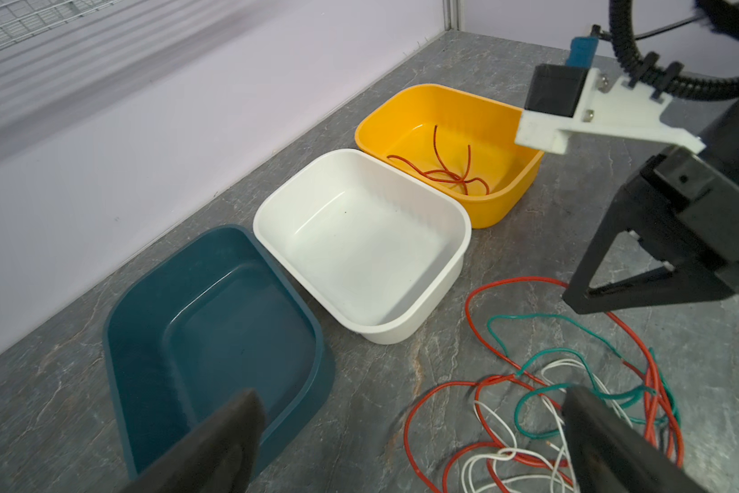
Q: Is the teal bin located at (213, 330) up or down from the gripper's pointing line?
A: It's down in the gripper's frame.
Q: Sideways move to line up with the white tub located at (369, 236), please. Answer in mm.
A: My estimate is 44 millimeters left.
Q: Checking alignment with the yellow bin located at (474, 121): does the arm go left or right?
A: Going by the photo, right.
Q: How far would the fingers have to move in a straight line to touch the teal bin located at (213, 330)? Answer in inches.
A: About 13.9 inches straight-line.
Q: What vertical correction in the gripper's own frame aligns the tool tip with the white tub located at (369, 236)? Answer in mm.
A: You'd move 93 millimeters down.
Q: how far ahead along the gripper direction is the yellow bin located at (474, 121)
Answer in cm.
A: Roughly 41.1 centimeters.
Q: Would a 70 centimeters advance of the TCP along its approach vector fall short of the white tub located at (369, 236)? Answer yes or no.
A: No.
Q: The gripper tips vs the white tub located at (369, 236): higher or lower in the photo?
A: The gripper tips are lower in the photo.
